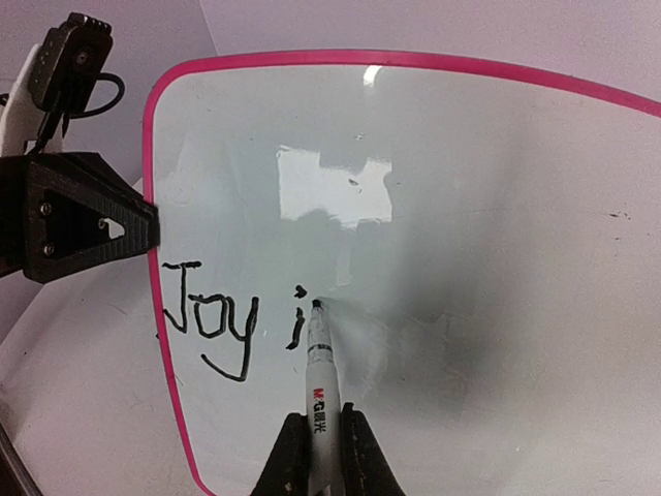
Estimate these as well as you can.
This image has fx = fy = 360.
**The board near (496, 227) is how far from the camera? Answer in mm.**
I'd say 118 millimetres.

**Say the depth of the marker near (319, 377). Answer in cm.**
About 10.5 centimetres from the camera.

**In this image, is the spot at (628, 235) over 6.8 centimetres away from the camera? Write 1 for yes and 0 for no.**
1

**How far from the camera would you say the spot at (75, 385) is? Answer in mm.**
About 331 millimetres.

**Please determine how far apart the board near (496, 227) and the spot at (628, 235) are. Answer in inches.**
It's about 2.3 inches.

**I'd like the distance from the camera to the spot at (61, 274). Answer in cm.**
Roughly 14.6 centimetres.

